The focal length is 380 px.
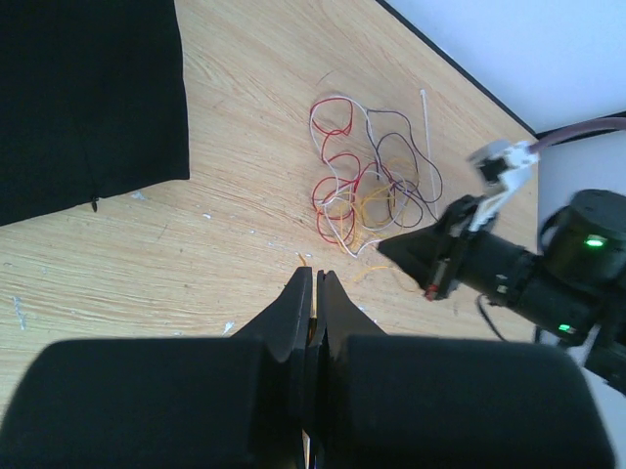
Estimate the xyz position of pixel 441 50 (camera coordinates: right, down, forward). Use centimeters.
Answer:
(24.1, -34.4, 70.6)

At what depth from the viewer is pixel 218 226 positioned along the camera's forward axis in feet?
1.277

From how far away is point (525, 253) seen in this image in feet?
1.093

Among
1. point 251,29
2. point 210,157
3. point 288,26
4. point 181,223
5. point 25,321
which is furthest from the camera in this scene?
point 288,26

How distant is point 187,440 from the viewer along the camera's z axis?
1.14 inches

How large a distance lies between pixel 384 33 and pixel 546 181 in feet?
1.991

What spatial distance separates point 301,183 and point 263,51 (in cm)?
15.7

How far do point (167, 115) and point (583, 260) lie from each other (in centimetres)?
34.9

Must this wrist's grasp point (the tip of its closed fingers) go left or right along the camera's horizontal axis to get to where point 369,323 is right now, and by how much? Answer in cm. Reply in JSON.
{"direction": "right", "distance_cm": 2.0}

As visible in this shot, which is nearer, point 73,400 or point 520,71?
point 73,400

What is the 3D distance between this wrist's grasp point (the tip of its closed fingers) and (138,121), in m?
0.244

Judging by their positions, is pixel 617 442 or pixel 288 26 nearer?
pixel 288 26

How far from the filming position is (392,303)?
1.772 feet

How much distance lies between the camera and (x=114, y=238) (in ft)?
1.078

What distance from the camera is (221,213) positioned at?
392mm

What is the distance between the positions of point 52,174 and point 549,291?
401mm

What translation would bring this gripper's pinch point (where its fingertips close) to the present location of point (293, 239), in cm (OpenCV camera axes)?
(-1.5, -1.2, 29.5)

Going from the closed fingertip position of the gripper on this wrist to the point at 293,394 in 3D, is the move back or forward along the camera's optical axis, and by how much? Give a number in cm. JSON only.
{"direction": "back", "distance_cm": 9.9}

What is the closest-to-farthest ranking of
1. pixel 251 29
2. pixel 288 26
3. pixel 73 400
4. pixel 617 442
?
pixel 73 400
pixel 251 29
pixel 288 26
pixel 617 442

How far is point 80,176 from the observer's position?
0.983 feet

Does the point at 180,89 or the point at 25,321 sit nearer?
the point at 25,321

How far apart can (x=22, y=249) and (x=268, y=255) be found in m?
0.219

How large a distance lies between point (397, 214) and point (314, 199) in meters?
0.154

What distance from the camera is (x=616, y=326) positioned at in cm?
27.6

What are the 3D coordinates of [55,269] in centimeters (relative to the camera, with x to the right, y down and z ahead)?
(-20.3, 2.7, 30.0)

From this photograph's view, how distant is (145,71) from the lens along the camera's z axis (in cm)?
31.5

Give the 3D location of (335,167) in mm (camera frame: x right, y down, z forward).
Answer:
(29, -87, 493)
